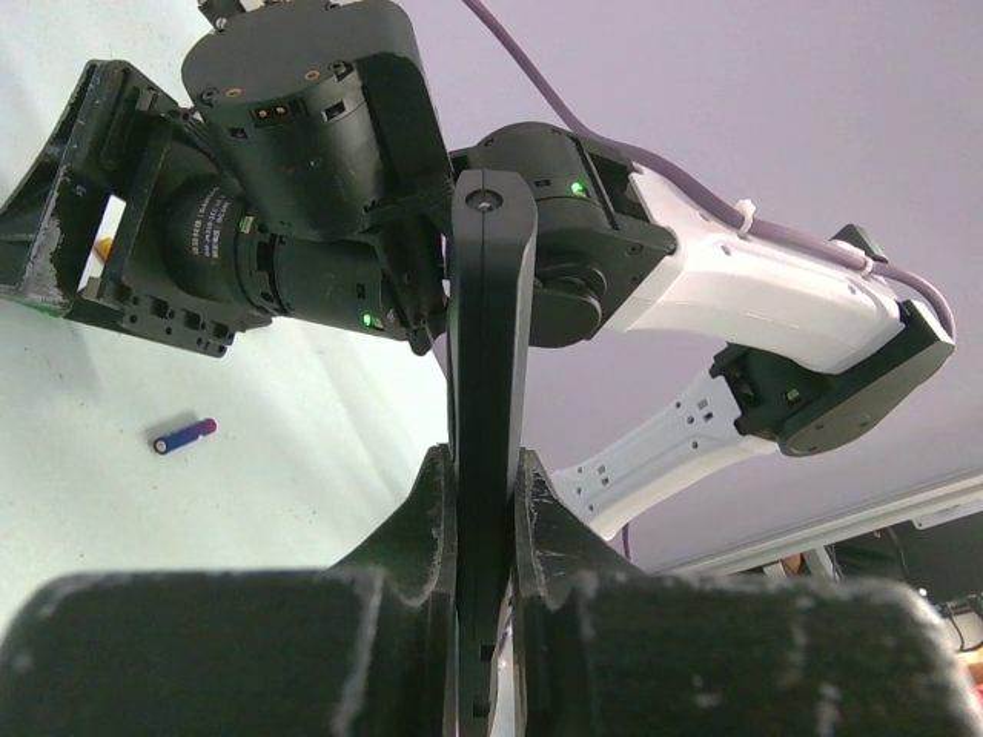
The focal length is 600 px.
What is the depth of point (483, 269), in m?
0.08
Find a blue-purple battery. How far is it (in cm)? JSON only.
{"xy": [165, 444], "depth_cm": 34.2}
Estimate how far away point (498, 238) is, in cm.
8.3
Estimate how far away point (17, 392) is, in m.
0.28
